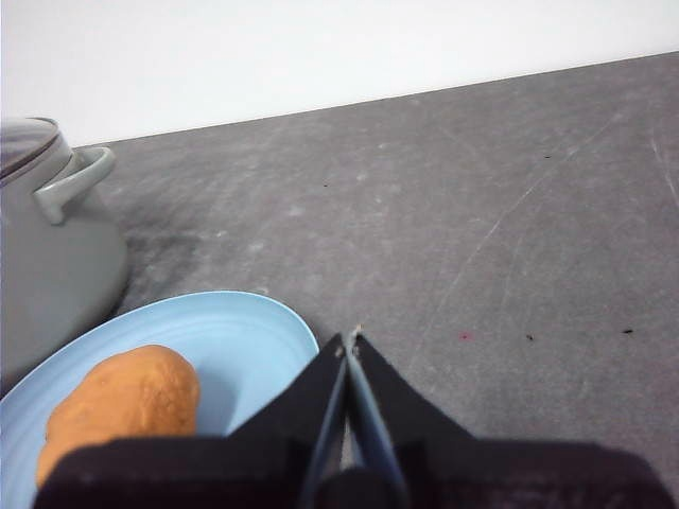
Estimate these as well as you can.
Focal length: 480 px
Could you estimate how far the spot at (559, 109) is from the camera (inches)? 21.6 inches.
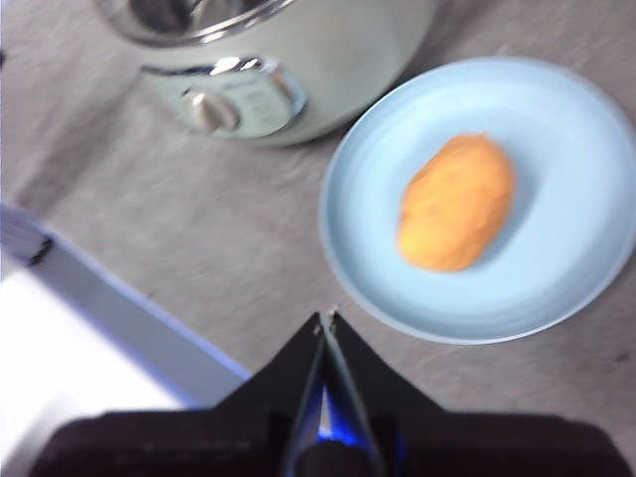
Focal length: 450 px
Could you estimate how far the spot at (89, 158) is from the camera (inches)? 18.7 inches.
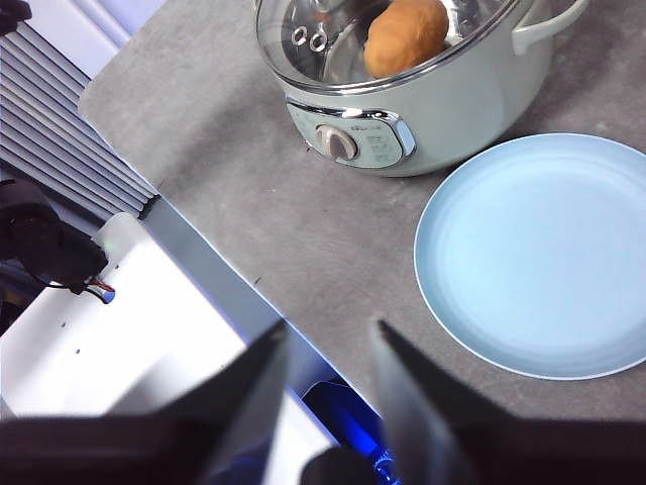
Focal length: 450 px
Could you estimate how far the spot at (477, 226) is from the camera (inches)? 15.4 inches.
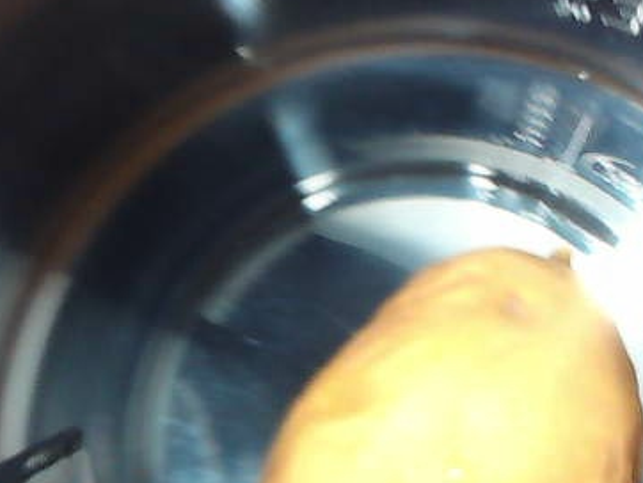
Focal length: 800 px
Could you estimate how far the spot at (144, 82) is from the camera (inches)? 6.6 inches.
